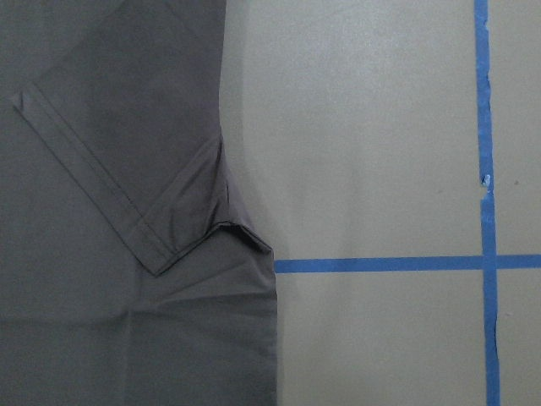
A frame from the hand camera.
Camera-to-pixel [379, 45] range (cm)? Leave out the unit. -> 29.2
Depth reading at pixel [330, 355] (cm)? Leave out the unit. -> 28.5
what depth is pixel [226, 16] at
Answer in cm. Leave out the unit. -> 29.7
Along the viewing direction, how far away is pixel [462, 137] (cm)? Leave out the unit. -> 28.7
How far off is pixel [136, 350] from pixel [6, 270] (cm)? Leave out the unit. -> 11.6
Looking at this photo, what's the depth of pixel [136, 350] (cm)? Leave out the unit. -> 28.7
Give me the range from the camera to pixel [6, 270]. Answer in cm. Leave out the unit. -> 29.3
